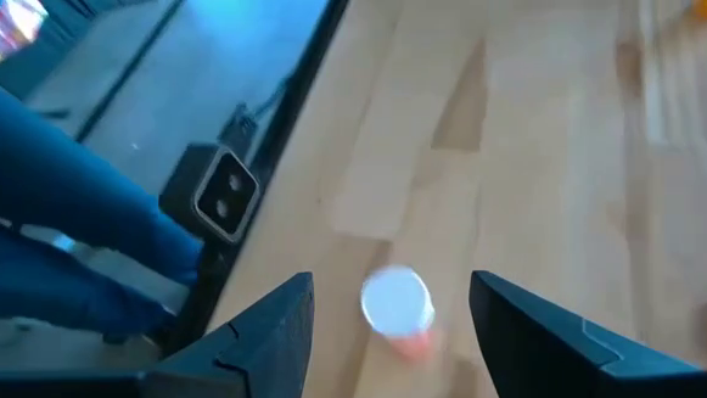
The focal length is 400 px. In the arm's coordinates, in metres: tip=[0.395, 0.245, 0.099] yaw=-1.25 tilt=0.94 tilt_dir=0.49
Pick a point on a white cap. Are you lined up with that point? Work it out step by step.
White cap: pixel (396, 300)
Going straight down, the gripper lands at: (415, 332)
Gap right in the picture ≈ -0.006 m
Gap up in the picture ≈ 0.013 m
Picture right, in the arm's axes = (cos(yaw), sin(yaw)) = (cos(-1.25), sin(-1.25)) = (0.315, -0.949)
Picture up, in the arm's axes = (-sin(yaw), cos(yaw)) = (0.949, 0.315)
Move = gap right · picture right + gap up · picture up = -0.006 · (0.315, -0.949) + 0.013 · (0.949, 0.315) = (0.010, 0.010) m
New position = tip + move = (0.395, 0.245) + (0.010, 0.010) = (0.405, 0.255) m
Length of the move = √(0.010² + 0.010²) = 0.014 m
Lined up (within 0.02 m)? 0.014 < 0.02, so yes
